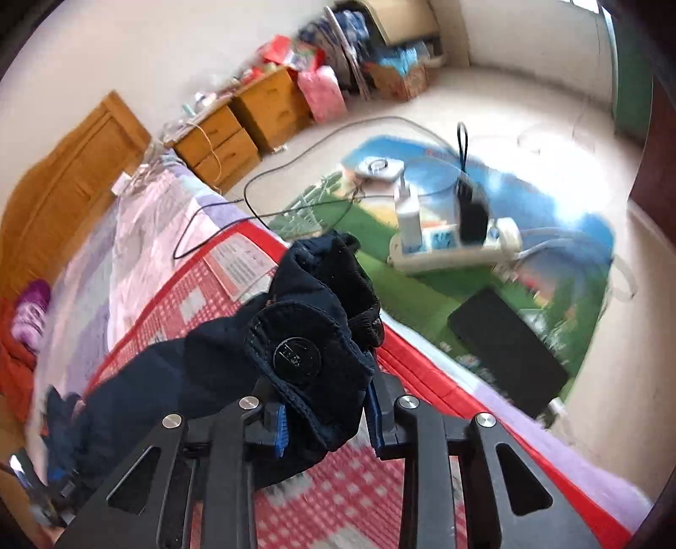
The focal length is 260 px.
Input: Say the depth of the spot at x=417, y=318. (Unit: cm)
Output: 26.4 cm
Input: the camera and the red-checked sheet at x=338, y=498 more than 6 cm apart?
Output: yes
Input: Depth reading at the power strip, in cm?
Output: 28.2 cm
